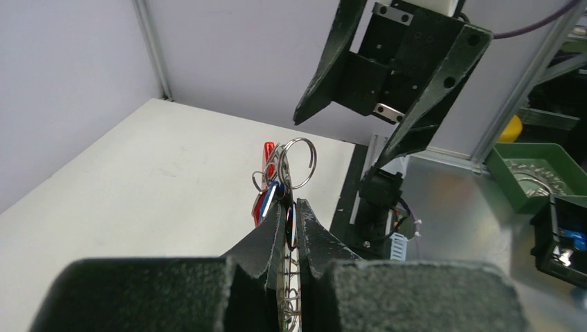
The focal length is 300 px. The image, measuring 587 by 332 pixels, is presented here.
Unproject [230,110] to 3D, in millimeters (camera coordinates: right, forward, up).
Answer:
(-226, 1012, 198)

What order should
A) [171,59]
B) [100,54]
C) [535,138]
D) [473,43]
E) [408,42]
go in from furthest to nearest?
[535,138], [171,59], [100,54], [408,42], [473,43]

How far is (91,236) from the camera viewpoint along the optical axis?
62.3cm

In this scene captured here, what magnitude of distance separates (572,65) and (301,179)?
1.944 metres

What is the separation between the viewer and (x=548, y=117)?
6.796ft

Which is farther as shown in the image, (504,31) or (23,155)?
(23,155)

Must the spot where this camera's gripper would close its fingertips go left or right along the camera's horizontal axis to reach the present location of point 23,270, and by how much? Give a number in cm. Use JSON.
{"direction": "left", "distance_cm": 52.1}

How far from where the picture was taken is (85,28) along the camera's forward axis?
2.375 ft

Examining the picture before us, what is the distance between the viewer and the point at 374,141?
0.858 meters

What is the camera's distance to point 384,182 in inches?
22.96

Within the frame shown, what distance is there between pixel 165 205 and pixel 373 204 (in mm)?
467

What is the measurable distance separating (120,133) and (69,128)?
0.427 ft

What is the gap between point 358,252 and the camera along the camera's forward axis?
0.620 metres

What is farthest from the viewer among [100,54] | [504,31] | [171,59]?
[171,59]

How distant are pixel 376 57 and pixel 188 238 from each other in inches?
20.93

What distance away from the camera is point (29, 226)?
63.4 centimetres

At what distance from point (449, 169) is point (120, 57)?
972 mm

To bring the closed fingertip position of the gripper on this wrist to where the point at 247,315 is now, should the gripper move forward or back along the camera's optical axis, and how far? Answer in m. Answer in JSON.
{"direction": "back", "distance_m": 0.105}

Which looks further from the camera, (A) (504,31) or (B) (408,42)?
(A) (504,31)

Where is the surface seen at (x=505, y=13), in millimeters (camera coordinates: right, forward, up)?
(420, 597, 314)

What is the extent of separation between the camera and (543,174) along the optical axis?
789 mm

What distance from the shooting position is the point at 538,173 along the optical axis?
31.27 inches

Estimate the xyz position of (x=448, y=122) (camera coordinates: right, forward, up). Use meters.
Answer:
(0.401, 0.789, 0.123)

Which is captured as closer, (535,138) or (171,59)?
(171,59)

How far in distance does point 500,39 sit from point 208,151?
74.0 centimetres

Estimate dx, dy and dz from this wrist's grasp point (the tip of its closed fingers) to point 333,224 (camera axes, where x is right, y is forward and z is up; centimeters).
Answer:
(8.2, 52.2, -10.5)

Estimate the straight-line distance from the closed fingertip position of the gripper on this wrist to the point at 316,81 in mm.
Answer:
128
